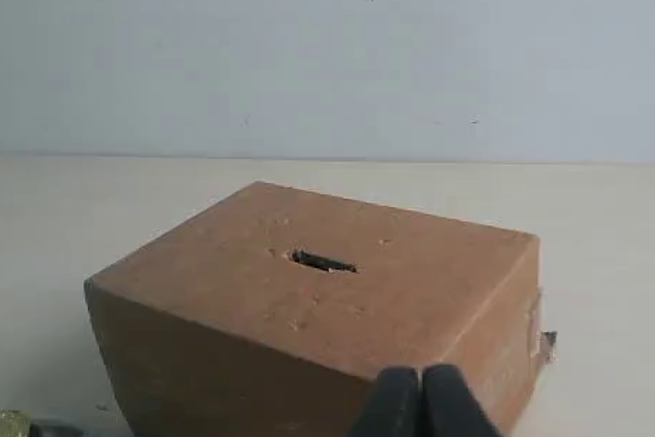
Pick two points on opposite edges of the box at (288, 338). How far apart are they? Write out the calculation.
Physical size ~ 24.1 cm
Edge pixels: (115, 396), (538, 255)
Apparent size = sqrt((538 - 115)**2 + (396 - 255)**2) = 446 px
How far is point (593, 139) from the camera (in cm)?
67.1
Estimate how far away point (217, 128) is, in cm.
75.4
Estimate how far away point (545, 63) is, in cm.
64.5
